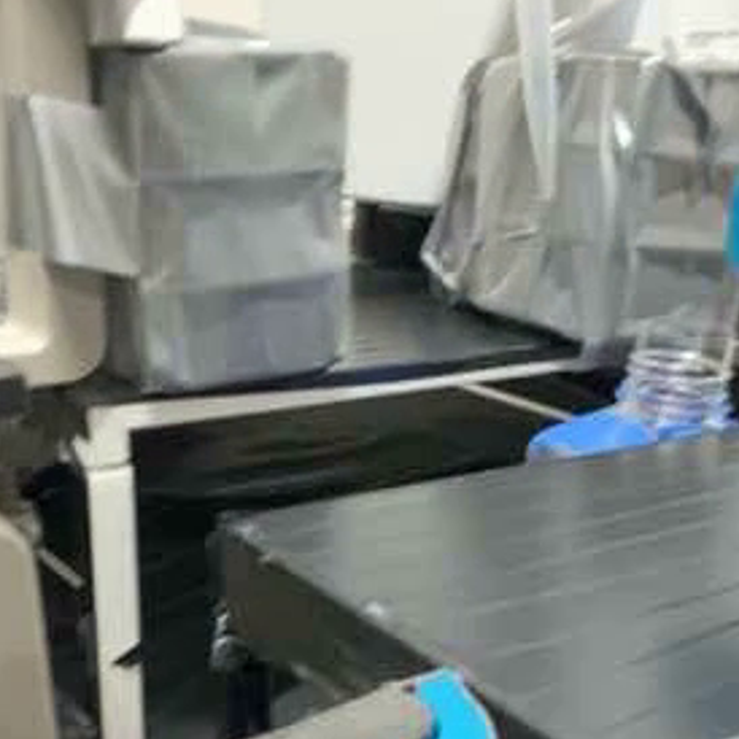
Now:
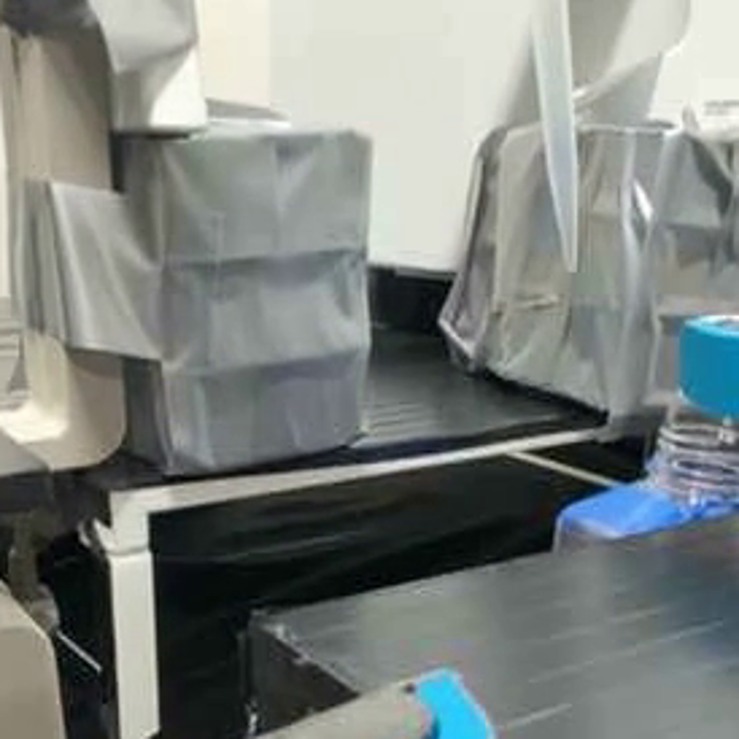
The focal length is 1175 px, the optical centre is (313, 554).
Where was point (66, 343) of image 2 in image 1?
[45, 259]
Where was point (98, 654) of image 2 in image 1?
[78, 567]
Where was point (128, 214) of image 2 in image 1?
[106, 128]
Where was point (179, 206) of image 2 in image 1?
[156, 121]
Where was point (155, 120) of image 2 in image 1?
[131, 32]
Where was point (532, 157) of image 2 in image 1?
[513, 87]
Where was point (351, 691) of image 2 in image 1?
[314, 585]
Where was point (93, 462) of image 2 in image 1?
[72, 379]
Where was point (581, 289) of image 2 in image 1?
[559, 220]
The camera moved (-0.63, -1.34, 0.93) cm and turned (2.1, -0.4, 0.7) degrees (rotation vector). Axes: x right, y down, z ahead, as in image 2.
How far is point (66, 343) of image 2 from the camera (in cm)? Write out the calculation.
Match in image 1: (45, 259)
Lens distortion: small
Without the rotation = (45, 259) rotated by (-2.1, 0.4, -0.7) degrees = (53, 308)
Shift in y = 308 − 343 = -35 px
Pixels from centre = 308 − 554 = -246 px
Depth = (focal length × move down − pixels from centre × move ahead) ÷ shift = (1175 × (-1.34) − (-246) × 0.93) ÷ (-35) = (-1574.5 − (-228.78)) ÷ (-35) = -1345.72 ÷ (-35) = 38.4 cm
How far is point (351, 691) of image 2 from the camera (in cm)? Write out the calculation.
Match in image 1: (314, 585)
Lens distortion: small
Without the rotation = (314, 585) rotated by (-2.1, 0.4, -0.7) degrees = (323, 628)
Shift in y = 628 − 691 = -63 px
Pixels from centre = 628 − 554 = 74 px
Depth = (focal length × move down − pixels from centre × move ahead) ÷ shift = (1175 × (-1.34) − 74 × 0.93) ÷ (-63) = (-1574.5 − 68.82) ÷ (-63) = -1643.32 ÷ (-63) = 26.1 cm
